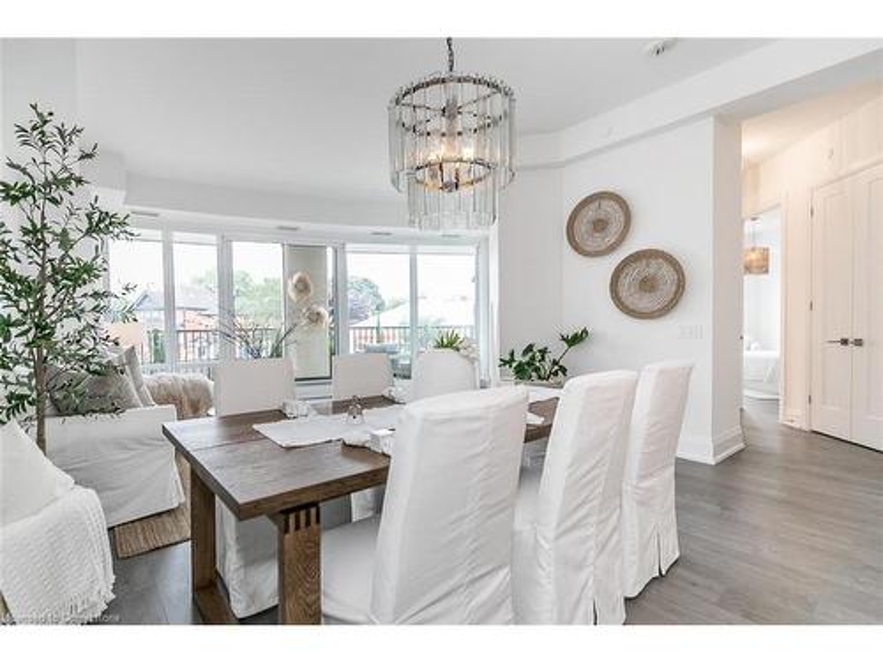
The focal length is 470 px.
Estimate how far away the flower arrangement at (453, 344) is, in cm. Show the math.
Edges: (432, 342), (479, 357)
True size ≈ 24.9 cm
Apparent size = √((479 − 432)² + (357 − 342)²) = 49 px
Depth = focal length × true size ÷ apparent size = 470 × 24.9 ÷ 49 = 238.8 cm
